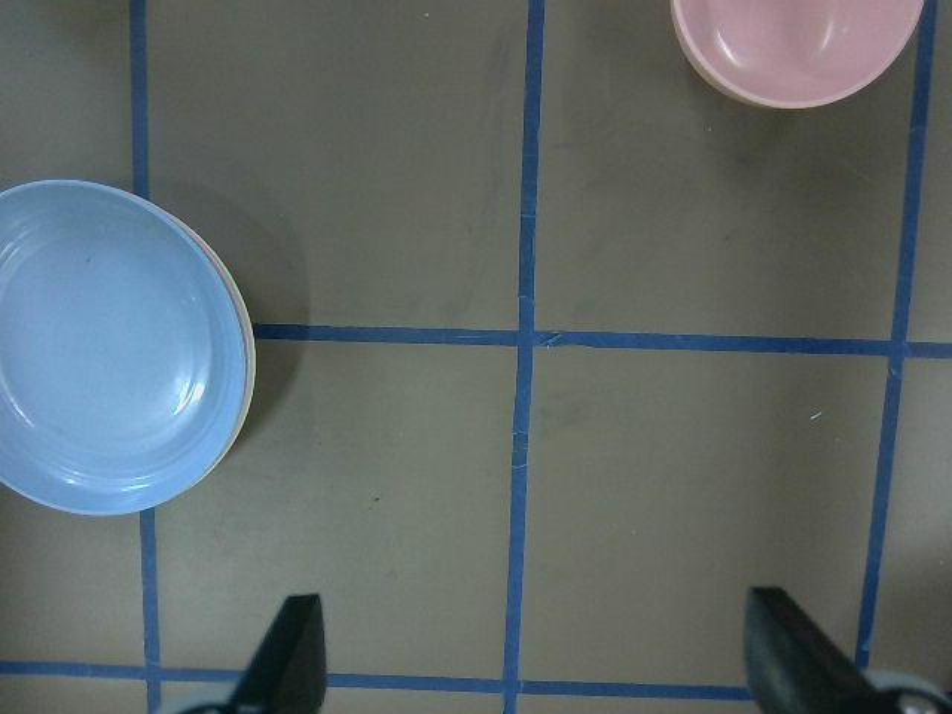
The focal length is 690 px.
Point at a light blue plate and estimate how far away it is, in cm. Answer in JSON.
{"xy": [127, 348], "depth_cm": 44.1}
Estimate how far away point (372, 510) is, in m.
0.459
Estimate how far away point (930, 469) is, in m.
0.454
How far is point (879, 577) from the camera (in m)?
0.462
